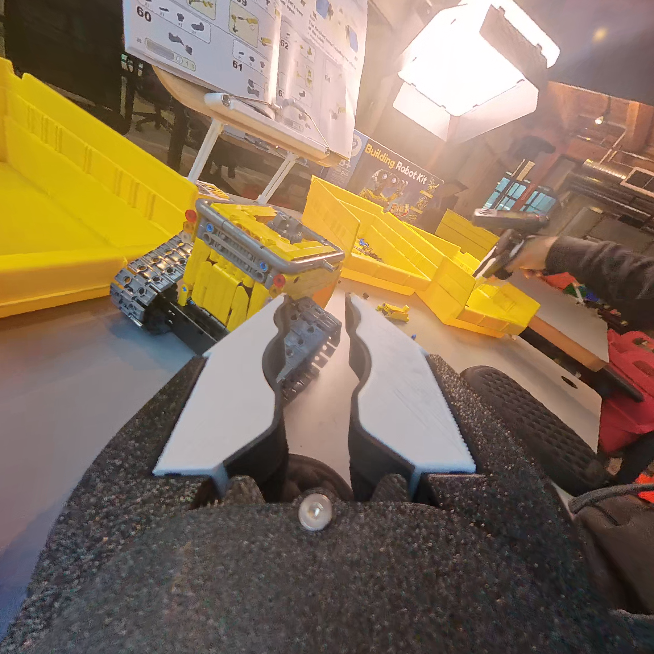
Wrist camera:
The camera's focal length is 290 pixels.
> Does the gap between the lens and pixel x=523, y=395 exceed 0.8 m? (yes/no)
No.
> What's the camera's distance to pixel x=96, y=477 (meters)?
Approx. 0.060 m.
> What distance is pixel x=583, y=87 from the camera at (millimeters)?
Approx. 3007 mm.
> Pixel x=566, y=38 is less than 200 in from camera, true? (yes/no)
Yes.
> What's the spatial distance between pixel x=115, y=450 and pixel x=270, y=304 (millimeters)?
Approx. 72 mm.
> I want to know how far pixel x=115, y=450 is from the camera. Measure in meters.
Approx. 0.065 m.
